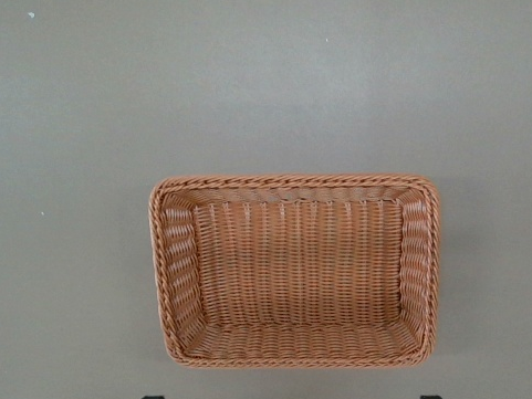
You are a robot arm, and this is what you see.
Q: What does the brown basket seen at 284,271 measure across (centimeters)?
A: 24.1 centimeters
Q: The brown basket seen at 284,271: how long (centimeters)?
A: 34.0 centimeters
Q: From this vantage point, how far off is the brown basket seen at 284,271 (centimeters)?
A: 58.0 centimeters
